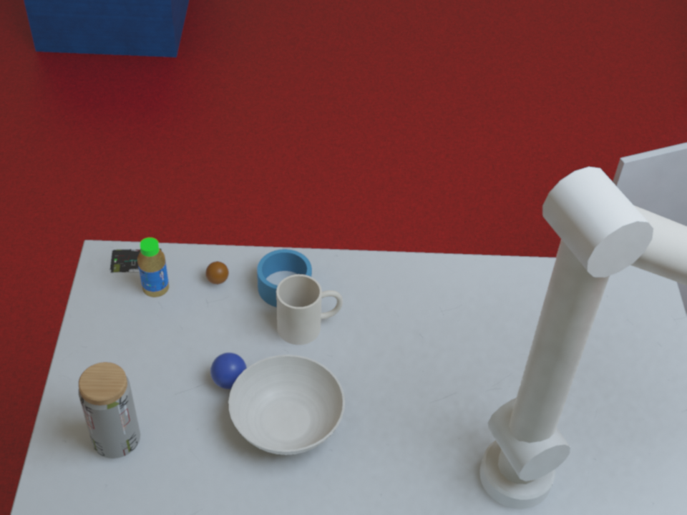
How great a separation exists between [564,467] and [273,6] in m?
2.509

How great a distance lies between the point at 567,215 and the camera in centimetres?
101.6

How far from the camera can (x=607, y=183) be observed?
3.359 feet

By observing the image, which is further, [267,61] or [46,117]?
[267,61]

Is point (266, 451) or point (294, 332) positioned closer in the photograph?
point (266, 451)

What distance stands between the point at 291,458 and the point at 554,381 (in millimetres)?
438

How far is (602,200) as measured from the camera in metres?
1.001

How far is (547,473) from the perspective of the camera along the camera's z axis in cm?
135.4

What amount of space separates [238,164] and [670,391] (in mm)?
1720

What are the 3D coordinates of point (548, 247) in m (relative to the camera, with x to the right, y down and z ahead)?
(0.586, -0.028, 2.778)

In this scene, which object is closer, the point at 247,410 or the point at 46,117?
the point at 247,410

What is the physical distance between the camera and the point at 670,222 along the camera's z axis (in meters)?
1.060

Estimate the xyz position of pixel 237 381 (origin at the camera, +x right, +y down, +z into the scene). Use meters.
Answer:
(-0.160, 0.187, 1.461)

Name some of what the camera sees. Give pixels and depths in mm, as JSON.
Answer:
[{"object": "bowl", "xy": [286, 404], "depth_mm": 1498}]

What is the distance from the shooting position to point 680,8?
11.962ft

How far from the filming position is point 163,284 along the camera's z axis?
162.5 cm

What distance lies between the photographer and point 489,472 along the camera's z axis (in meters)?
1.397

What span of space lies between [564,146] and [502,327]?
5.224 ft
